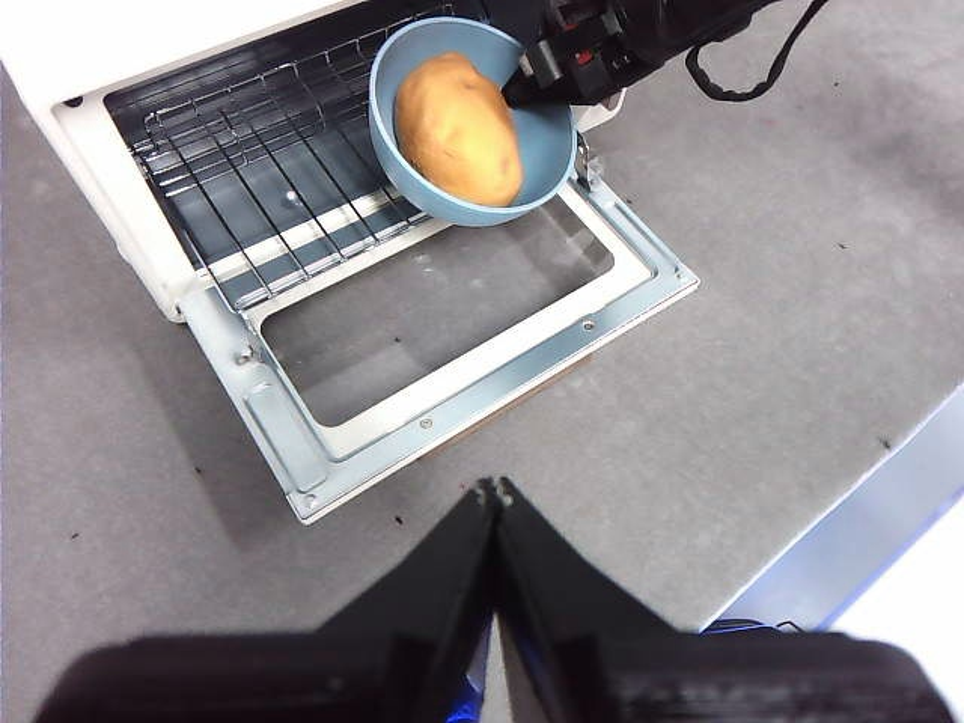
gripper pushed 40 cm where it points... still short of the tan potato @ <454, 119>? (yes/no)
no
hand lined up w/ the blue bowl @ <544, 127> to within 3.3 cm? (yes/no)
no
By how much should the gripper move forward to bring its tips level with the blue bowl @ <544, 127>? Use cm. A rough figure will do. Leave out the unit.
35
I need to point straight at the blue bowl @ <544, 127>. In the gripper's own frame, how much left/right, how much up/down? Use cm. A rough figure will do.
right: 3, up: 6
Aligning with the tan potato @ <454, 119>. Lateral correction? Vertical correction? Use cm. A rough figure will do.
left: 2, up: 6
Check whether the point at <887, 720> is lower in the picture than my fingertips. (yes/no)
yes
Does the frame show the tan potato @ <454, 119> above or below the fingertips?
above
